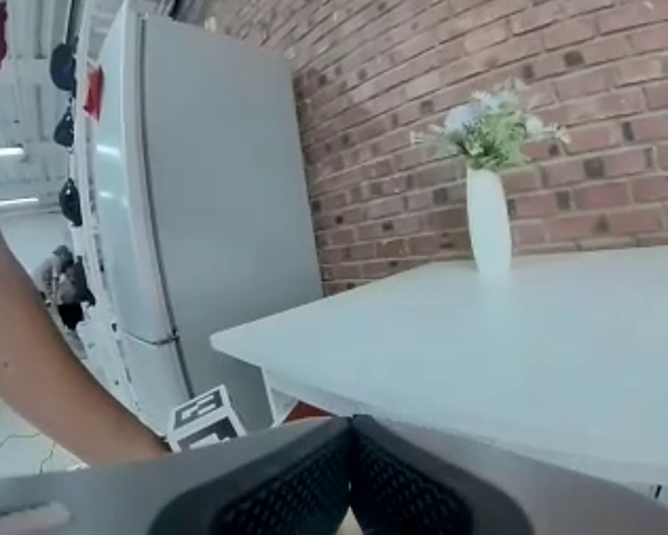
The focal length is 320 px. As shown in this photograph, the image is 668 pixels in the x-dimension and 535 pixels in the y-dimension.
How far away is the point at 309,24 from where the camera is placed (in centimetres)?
98.3

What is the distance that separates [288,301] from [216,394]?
666 mm

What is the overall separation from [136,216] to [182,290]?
0.655ft

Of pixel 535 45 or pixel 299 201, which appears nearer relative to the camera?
pixel 535 45

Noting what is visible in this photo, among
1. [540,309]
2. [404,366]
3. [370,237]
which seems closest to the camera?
[404,366]

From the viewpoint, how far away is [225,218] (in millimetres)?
815

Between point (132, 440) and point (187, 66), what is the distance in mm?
856

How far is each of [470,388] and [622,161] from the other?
60.4cm

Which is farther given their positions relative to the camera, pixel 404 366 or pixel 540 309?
pixel 540 309

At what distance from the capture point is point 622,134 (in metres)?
0.460

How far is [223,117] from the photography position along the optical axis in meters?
0.808

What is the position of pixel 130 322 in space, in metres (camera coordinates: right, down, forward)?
(-0.575, 0.154, 0.823)

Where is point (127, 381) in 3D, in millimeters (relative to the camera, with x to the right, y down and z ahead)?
(-794, 435, 1091)

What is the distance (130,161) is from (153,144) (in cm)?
7.3

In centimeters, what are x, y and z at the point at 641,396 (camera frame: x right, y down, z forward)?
(19.0, 8.2, 14.2)

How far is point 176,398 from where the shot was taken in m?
0.716

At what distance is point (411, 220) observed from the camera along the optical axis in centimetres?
85.3

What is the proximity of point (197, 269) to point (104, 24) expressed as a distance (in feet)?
4.086

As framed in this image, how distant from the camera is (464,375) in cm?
23.5

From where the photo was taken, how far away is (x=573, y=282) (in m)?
0.385

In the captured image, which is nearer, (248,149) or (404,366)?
(404,366)

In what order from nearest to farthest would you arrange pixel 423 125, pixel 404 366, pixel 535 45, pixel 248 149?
pixel 404 366 → pixel 535 45 → pixel 423 125 → pixel 248 149

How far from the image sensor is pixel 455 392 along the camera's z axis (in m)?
0.215
